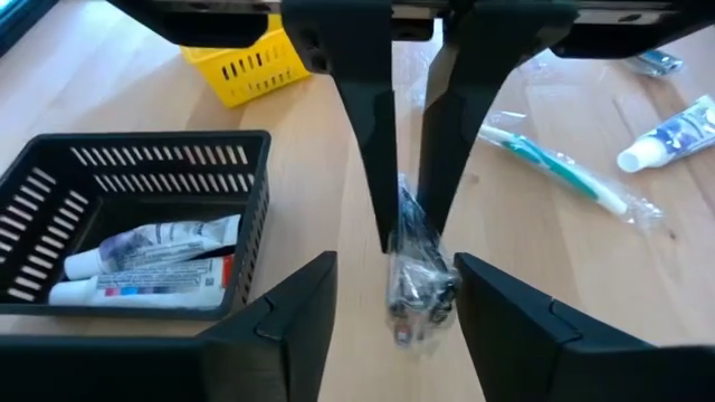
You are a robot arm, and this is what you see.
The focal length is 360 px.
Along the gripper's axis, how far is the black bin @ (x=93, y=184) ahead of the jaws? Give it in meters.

0.142 meters in the pointing direction.

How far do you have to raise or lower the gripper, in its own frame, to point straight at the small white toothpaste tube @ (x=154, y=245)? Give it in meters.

Go 0.041 meters down.

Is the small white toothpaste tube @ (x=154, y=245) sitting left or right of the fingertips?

Hmm, left.

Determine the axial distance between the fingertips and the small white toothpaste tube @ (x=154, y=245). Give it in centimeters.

About 9.7 centimeters.

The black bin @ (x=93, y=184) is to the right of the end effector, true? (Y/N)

N

